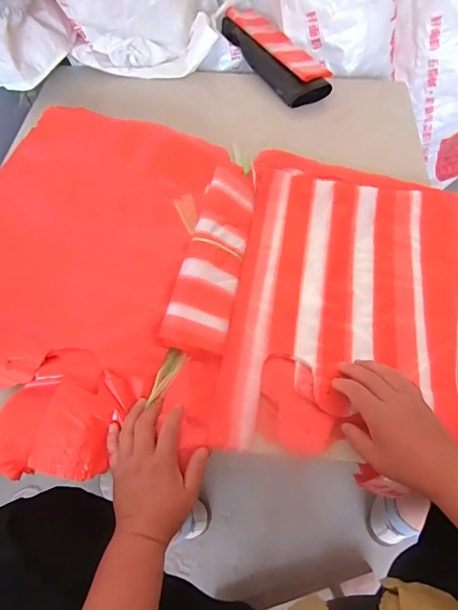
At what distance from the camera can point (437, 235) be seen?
0.60m

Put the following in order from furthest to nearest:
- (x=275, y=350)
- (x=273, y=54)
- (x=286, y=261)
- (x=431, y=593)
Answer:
1. (x=273, y=54)
2. (x=286, y=261)
3. (x=275, y=350)
4. (x=431, y=593)

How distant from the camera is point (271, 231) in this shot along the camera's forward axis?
0.60 metres

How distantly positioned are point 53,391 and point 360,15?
91.7 centimetres

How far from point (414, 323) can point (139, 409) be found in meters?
0.40

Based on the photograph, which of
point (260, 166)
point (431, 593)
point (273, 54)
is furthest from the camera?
point (273, 54)

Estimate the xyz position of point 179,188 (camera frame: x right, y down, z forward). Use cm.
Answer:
(-7.9, -18.7, 61.4)

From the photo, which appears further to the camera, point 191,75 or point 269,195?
point 191,75

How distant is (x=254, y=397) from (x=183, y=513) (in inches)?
6.15

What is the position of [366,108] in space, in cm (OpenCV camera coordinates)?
(28.4, -40.7, 79.1)

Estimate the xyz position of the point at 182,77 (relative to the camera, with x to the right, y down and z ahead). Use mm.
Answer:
(-99, -488, 820)

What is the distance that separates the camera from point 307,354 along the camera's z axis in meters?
0.51

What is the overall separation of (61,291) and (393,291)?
0.48m

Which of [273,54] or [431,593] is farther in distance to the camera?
[273,54]

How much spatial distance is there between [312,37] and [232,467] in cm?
95.0

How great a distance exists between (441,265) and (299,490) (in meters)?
0.52

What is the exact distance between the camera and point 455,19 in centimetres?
82.6

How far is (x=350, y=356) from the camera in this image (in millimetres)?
516

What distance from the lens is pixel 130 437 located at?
45.0 centimetres

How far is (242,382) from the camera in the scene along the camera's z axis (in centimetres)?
49.7

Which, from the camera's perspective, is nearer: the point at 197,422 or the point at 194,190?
the point at 197,422

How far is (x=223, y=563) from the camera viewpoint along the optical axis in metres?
0.76

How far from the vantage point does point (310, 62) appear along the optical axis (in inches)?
30.89
